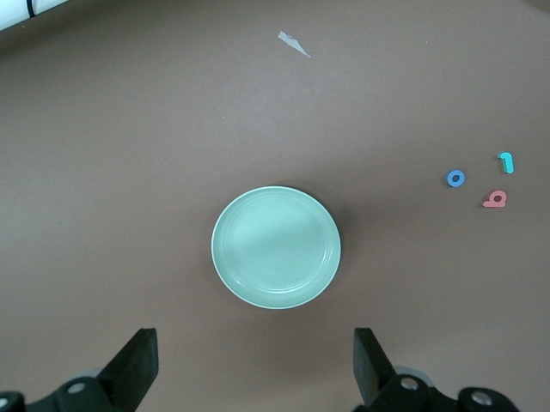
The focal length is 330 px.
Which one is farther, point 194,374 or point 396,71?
point 194,374

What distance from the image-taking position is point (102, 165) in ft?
1.69

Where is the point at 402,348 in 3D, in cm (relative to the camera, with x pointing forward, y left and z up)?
(55.8, -21.1, -23.5)

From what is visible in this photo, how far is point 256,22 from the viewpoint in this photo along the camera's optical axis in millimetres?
463

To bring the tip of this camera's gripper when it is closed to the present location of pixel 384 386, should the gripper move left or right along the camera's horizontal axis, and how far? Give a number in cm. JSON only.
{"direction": "right", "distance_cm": 4.7}

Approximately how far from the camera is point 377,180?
50.1 cm

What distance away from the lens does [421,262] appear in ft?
1.72

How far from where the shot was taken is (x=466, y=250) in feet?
1.70

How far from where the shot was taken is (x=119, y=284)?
21.96 inches

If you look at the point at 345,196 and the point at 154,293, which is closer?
the point at 345,196

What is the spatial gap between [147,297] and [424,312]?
18.16 inches

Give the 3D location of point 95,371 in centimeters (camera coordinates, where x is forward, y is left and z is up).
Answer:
(59.6, 32.9, -29.2)

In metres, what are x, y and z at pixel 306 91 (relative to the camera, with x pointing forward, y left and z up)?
(0.479, -0.041, 0.171)

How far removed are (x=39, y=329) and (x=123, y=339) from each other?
0.15 metres

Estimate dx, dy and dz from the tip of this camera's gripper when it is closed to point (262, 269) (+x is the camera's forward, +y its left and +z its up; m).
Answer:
(0.369, 0.014, -0.034)

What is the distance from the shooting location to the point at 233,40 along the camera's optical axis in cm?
46.9

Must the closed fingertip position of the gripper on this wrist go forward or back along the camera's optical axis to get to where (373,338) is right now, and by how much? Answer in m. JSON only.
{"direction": "back", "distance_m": 0.026}

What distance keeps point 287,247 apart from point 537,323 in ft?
1.40

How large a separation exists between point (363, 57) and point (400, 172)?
17.3 cm

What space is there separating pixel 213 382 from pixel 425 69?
2.010 feet

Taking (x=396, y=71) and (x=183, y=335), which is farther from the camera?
(x=183, y=335)

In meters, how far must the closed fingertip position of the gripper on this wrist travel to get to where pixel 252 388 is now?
0.50

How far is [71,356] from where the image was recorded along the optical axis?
0.59m

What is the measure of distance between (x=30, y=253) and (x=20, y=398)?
0.57m

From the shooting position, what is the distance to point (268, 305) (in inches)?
20.74
